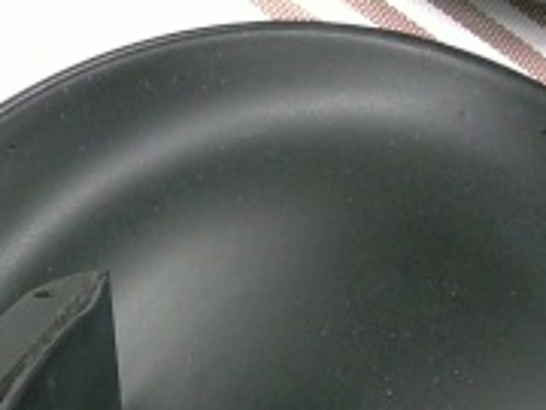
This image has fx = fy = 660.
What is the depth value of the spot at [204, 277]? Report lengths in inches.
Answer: The depth is 5.6in.
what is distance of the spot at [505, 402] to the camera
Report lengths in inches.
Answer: That's 5.6in.
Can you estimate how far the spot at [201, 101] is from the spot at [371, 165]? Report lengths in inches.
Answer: Around 1.7in.
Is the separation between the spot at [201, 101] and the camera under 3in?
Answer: No
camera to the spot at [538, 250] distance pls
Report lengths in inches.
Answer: 6.2in.
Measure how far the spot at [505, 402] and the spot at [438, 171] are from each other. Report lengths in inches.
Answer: Roughly 2.2in.
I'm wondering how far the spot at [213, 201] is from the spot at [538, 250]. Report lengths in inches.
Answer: Somewhere around 3.1in.
